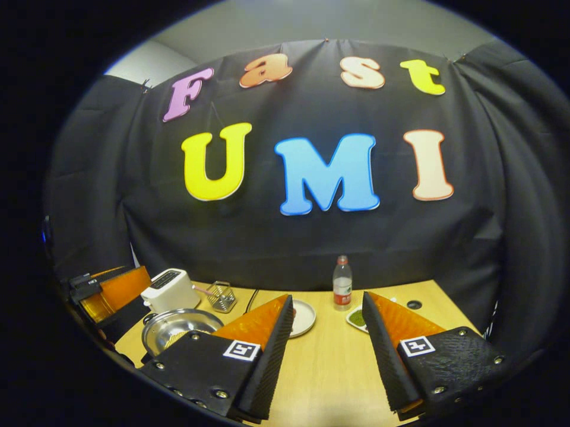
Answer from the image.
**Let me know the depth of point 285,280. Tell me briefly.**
Point 285,280 appears at a camera distance of 718 mm.

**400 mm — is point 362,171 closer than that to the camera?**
No.

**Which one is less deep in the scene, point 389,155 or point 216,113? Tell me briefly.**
Weighing point 389,155 against point 216,113 for camera distance, the nearer is point 389,155.

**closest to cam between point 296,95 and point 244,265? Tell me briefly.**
Of point 296,95 and point 244,265, the camera is closer to point 296,95.

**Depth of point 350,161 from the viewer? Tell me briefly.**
The z-distance from the camera to point 350,161 is 588 mm.

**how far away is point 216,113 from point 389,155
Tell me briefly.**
The real-world distance between point 389,155 and point 216,113 is approximately 701 mm.

